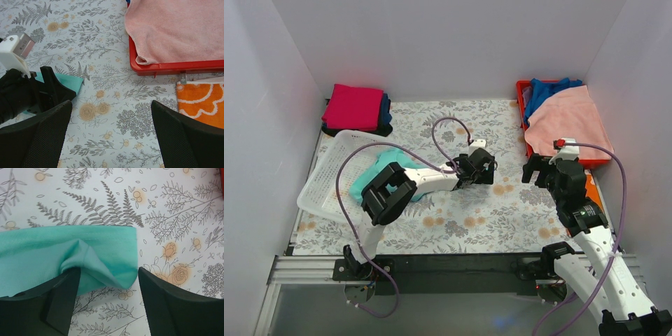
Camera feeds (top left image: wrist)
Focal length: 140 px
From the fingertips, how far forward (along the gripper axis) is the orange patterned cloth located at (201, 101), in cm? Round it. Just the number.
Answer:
9
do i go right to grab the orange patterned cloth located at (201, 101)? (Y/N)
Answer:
Y
